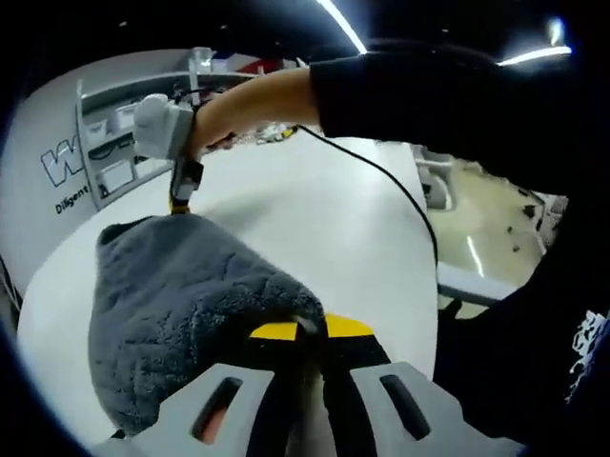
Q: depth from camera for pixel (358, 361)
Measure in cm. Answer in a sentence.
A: That's 6.7 centimeters.
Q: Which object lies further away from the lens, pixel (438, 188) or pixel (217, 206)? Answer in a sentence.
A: Pixel (438, 188) is farther.
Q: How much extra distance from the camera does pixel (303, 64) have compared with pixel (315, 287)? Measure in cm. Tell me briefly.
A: Roughly 137.7 centimeters.
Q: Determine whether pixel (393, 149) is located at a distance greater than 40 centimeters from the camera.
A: Yes.
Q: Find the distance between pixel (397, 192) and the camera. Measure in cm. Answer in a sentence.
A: Pixel (397, 192) sits about 28.9 centimeters away.
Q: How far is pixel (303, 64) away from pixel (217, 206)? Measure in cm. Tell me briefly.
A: About 199.8 centimeters.
